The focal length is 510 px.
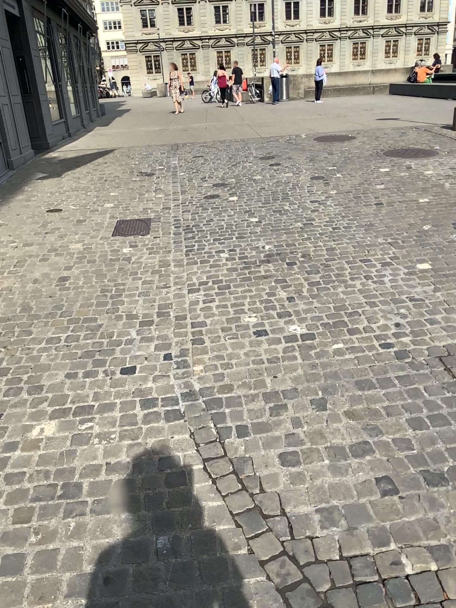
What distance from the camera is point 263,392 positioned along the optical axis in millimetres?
2557

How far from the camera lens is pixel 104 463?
7.05 ft

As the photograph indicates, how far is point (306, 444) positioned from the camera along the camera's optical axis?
220 centimetres

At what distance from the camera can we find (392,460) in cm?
207

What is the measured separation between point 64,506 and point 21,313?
6.05 ft

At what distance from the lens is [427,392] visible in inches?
96.3

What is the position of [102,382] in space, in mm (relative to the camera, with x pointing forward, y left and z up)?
(2705, 669, -456)

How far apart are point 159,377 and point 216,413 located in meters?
0.45

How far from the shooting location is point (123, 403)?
2.53 meters

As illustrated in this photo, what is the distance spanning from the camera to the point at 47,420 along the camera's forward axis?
2.42 m

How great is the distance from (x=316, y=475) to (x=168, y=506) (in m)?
0.60

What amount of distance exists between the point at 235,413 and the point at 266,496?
53cm

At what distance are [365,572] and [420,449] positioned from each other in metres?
0.64

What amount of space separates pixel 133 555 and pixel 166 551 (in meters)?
0.11

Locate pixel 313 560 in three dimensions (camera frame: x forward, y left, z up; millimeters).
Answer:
(1694, -290, -883)

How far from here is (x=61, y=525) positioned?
1.85 meters

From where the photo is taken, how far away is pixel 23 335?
3.18 meters

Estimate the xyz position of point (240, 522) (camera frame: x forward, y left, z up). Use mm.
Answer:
(1847, -47, -824)
